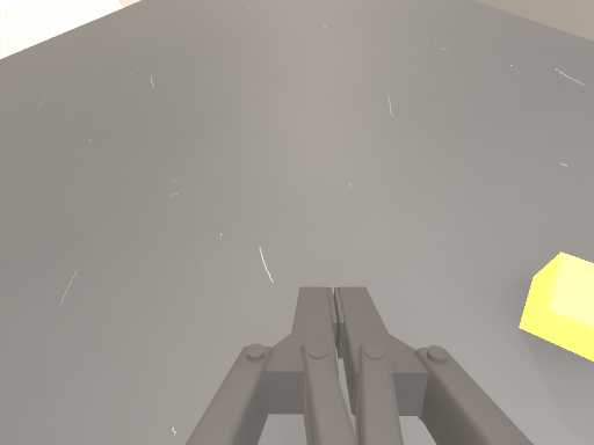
Out of pixel <281, 259> and the block at <563, 305>, closest to the camera is the block at <563, 305>.
Measured point to point, pixel <537, 30> and the block at <563, 305> are 212 mm apart.
Pixel <502, 79> sits 194 mm from the camera.
Checking pixel <448, 227> against pixel <122, 194>, the farther from the camera turns out to be pixel <122, 194>.
The direct distance between pixel <116, 147> and pixel <448, 227> works out to 218 mm.
